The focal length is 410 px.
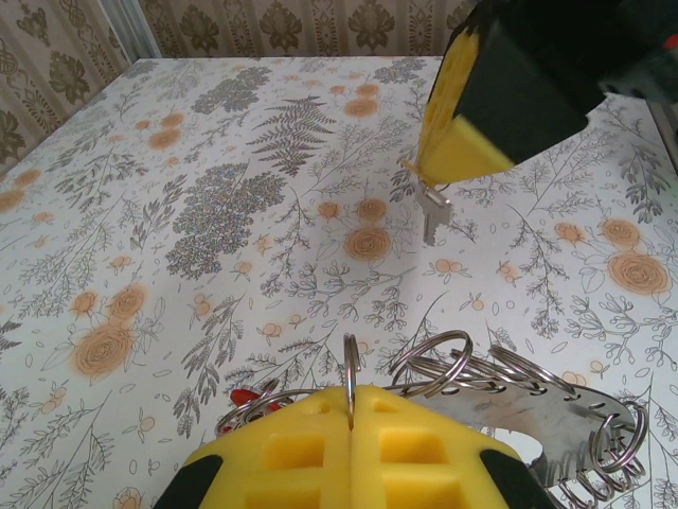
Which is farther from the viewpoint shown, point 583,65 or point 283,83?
point 283,83

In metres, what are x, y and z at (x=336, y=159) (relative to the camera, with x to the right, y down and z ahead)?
(-0.007, -0.099, 0.429)

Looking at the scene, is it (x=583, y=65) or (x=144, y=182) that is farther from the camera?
(x=144, y=182)

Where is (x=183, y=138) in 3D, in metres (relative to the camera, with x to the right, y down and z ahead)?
(-0.189, -0.139, 0.490)

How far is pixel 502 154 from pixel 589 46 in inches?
1.93

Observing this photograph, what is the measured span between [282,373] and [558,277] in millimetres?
213

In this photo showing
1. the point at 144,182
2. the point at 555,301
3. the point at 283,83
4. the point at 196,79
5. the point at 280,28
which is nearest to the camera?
the point at 555,301

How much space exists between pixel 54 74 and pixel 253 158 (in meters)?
0.36

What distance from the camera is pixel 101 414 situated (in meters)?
0.28

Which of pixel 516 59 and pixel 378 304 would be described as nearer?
pixel 516 59

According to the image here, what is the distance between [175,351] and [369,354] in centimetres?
14.1

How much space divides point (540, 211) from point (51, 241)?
45.4cm

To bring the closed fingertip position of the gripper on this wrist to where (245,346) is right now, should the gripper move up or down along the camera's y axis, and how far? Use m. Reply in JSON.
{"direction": "down", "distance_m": 0.031}

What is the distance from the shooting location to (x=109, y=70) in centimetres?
66.1

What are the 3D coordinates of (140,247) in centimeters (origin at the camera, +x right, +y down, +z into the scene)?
(-18.5, -0.7, 37.6)

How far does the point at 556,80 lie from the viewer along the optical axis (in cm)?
16.4

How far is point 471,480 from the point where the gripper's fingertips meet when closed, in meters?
0.04

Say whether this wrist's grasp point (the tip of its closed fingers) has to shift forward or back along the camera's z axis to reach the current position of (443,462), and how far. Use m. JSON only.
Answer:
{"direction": "back", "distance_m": 0.031}

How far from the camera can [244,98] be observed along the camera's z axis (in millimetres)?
538

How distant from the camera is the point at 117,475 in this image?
248 millimetres

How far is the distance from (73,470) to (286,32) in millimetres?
615

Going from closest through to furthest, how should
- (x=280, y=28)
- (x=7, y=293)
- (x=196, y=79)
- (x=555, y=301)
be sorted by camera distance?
(x=555, y=301)
(x=7, y=293)
(x=196, y=79)
(x=280, y=28)

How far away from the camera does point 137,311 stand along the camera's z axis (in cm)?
32.8

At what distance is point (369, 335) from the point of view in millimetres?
291

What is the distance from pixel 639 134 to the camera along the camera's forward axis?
1.316 ft

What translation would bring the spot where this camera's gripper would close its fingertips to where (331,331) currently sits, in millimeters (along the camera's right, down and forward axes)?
(-10, 20, 203)

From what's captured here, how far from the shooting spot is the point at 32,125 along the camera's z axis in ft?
1.80
